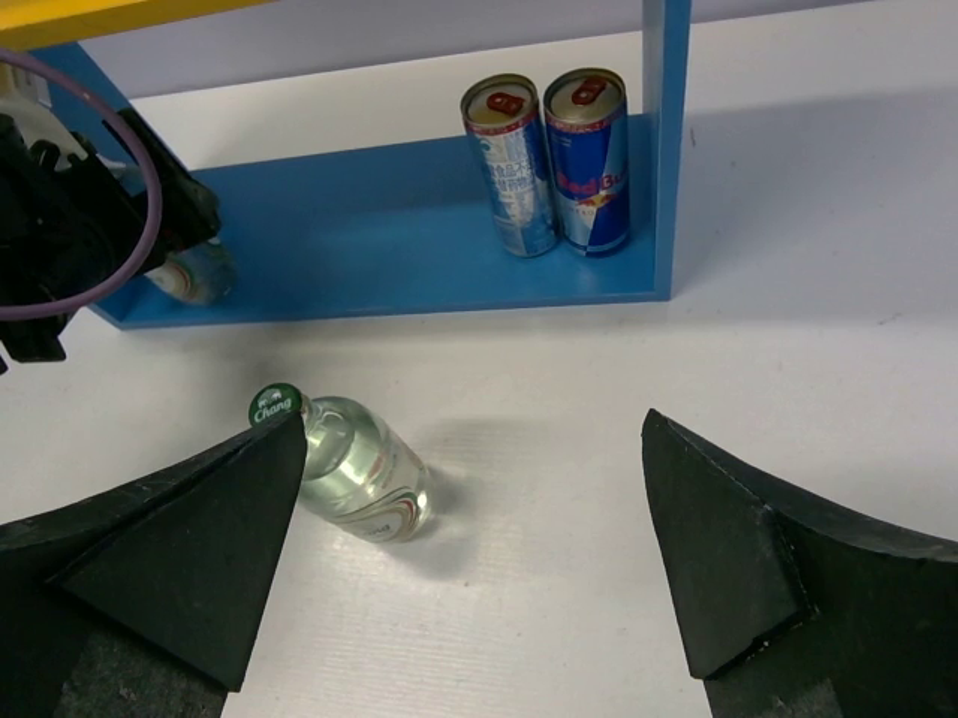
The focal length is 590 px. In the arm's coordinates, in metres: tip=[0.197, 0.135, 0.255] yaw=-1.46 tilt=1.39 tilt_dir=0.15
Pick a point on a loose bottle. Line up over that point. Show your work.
Loose bottle: pixel (352, 471)
Spot straight below the gripper: (577, 580)
Gap right in the picture: about -0.101 m
Gap up in the picture: about 0.039 m
Picture right, in the arm's axes = (cos(yaw), sin(yaw)) = (cos(-1.46), sin(-1.46)) = (0.111, -0.994)
Picture up, in the arm's axes = (-sin(yaw), cos(yaw)) = (0.994, 0.111)
Move = gap right * picture right + gap up * picture up = -0.101 * (0.111, -0.994) + 0.039 * (0.994, 0.111) = (0.028, 0.105) m
Goal = tip + move = (0.197, 0.135) + (0.028, 0.105) = (0.225, 0.240) m
Length of the move = sqrt(0.028^2 + 0.105^2) = 0.109 m
Lined up already (within 0.02 m)? 0.109 >= 0.02, so no
